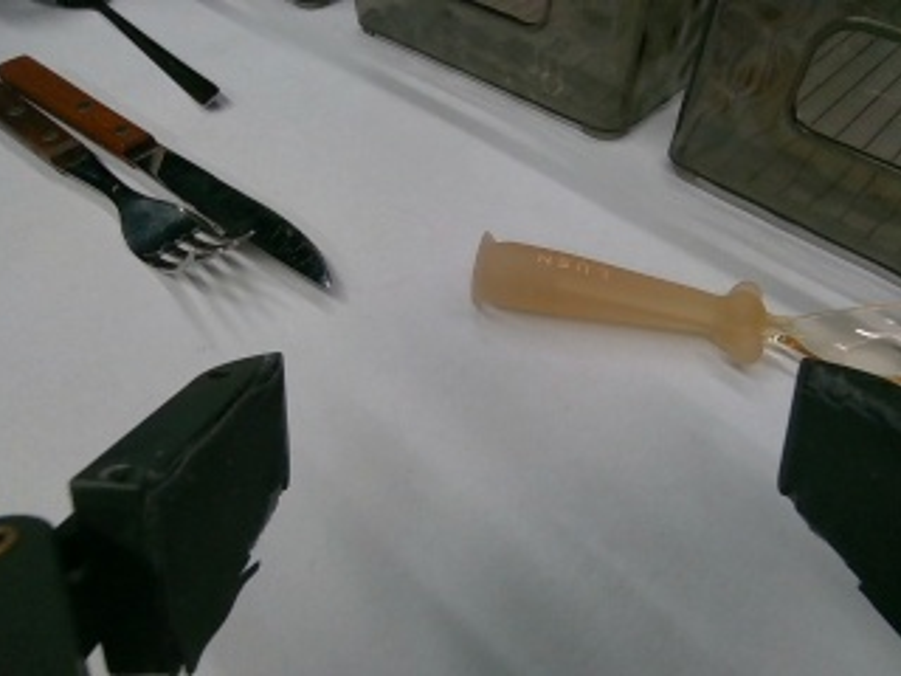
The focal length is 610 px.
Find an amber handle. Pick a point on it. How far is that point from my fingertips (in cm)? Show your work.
Where the fingertips would meet: pixel (521, 373), depth: about 11.2 cm
Amber handle: pixel (536, 280), depth: about 16.8 cm
Ahead = object depth - fingertip depth = 16.8 - 11.2 = 5.6 cm
Right of the fingertips: about 0.9 cm
Down from the fingertips: about -2.2 cm
Total distance = sqrt(ahead^2 + right^2 + down^2) = sqrt(5.6^2 + 0.9^2 + (-2.2)^2) = 6.1 cm
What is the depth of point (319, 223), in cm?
20.2
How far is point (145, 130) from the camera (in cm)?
24.0
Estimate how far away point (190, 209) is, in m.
0.202
